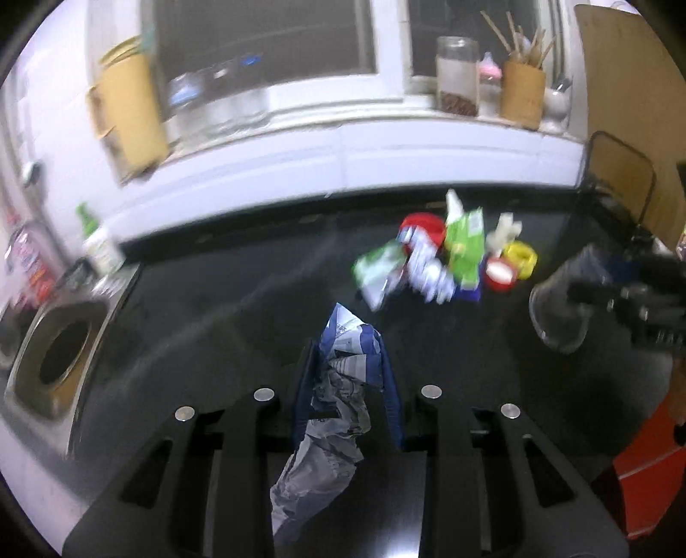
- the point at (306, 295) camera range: 332 mm
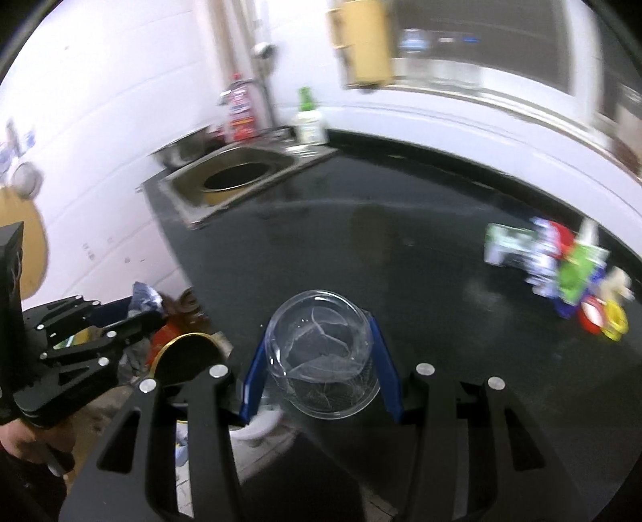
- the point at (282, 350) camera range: 114 mm
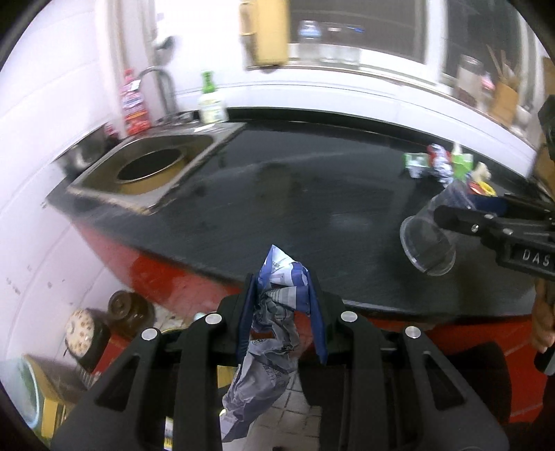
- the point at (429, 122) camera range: 447 mm
